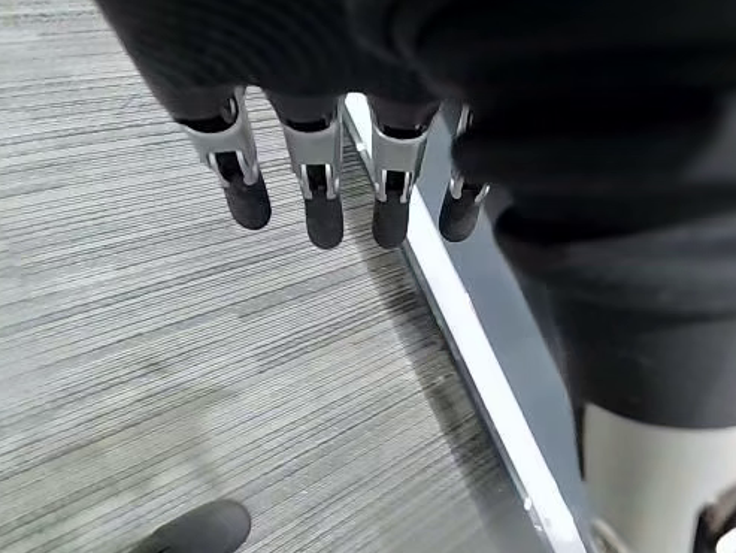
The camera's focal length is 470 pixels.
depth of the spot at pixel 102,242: 53.6 centimeters
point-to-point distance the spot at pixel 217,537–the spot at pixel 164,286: 27.9 centimeters
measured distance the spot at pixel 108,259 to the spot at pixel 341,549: 42.1 centimeters
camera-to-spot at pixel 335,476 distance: 54.6 centimeters
